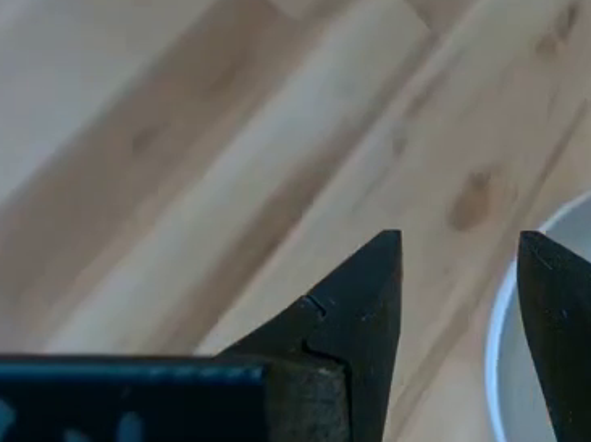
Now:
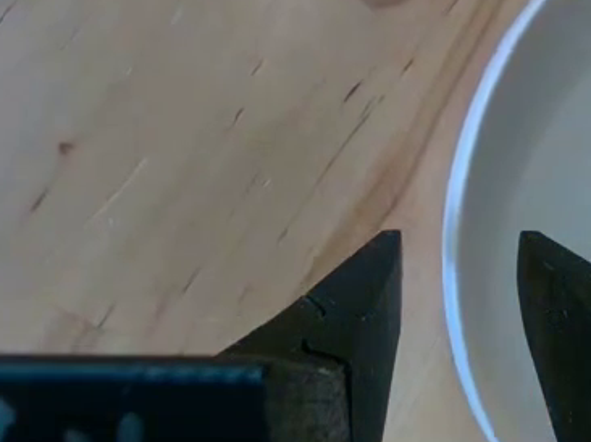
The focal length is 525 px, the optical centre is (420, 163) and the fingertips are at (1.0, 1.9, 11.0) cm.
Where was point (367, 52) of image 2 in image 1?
[451, 253]
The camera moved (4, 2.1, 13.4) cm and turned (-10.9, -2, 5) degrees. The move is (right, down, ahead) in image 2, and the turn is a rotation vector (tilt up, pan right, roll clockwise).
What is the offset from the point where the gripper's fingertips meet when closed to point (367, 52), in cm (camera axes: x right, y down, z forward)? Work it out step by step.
Same point in image 1: (451, 253)
Lens distortion: small
Corrected for the turn = (451, 253) rotated by (10.9, 2, -5) degrees = (472, 149)
Disparity in x = 472 − 367 = 105 px
Pixels from centre = 472 − 420 = 52 px
Depth = (focal length × move right − pixels from centre × move ahead) / disparity = (525 × 4 − 52 × 13.4) / 105 = (2100 − 696.8) / 105 = 1403.2 / 105 = 13.4 cm
Right of the camera = (x − centre x) × depth / focal length = (367 − 420) × 13.4 / 525 = -1.4 cm
Down from the camera = (y − centre y) × depth / focal length = (52 − 163) × 13.4 / 525 = -2.8 cm
Offset = (right, down, depth) − fingertips = (-1.4, -2.8, 13.4) − (1.0, 1.9, 11.0) = (-2.4, -4.7, 2.4) cm
Between the fingers? no
